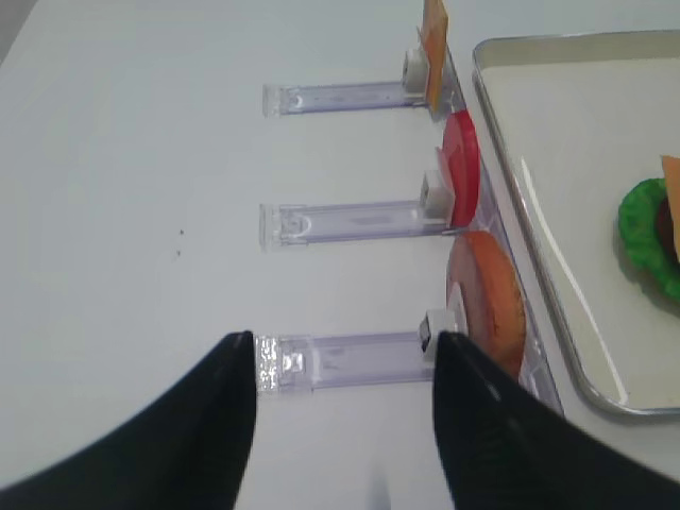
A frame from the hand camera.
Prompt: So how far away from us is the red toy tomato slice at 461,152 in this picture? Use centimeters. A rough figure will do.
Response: 36 centimeters.

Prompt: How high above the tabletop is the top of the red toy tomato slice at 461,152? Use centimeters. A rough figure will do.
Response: 8 centimeters.

